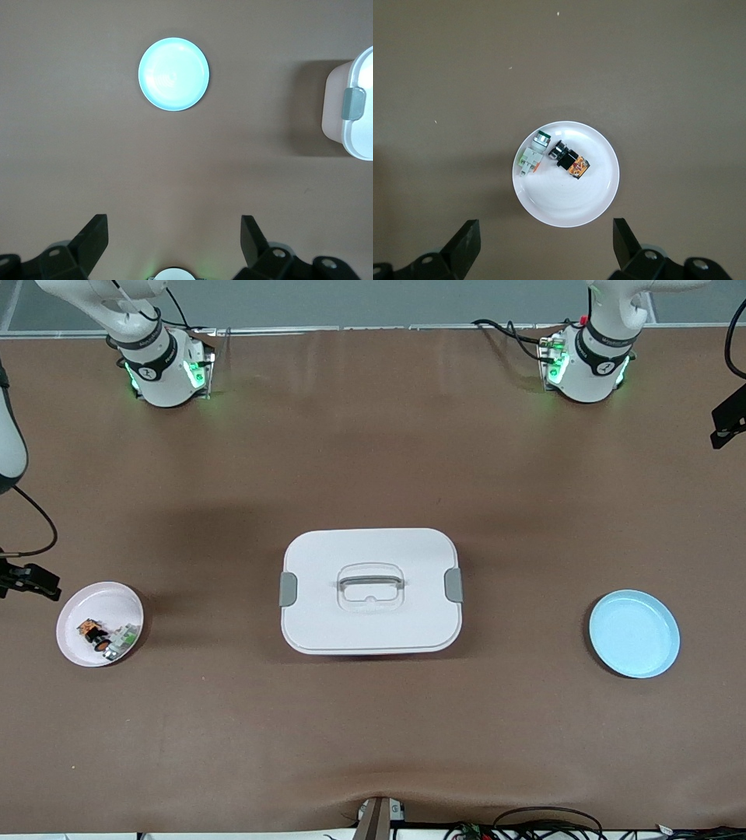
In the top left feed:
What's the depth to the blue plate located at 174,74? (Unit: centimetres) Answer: Close to 59.9 cm.
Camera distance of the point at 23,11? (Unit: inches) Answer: 23.2 in.
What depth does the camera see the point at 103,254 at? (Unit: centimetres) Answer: Depth: 71.1 cm.
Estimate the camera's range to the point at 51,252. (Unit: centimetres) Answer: It's about 10.3 cm away.
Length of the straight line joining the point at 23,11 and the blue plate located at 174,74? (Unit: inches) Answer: They're about 16.8 in apart.
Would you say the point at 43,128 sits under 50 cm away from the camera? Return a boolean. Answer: false
